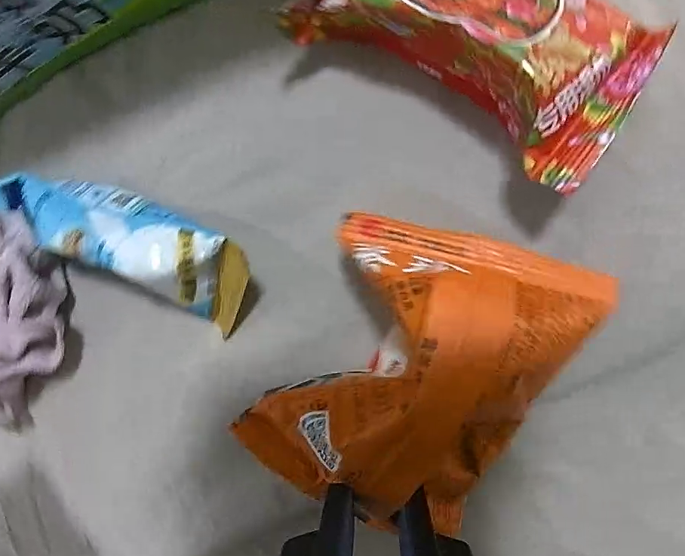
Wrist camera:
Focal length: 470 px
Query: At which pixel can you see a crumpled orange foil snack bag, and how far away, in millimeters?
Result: <439, 358>, 87 mm
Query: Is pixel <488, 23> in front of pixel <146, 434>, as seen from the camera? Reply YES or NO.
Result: YES.
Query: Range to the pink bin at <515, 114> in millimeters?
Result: No pink bin in view.
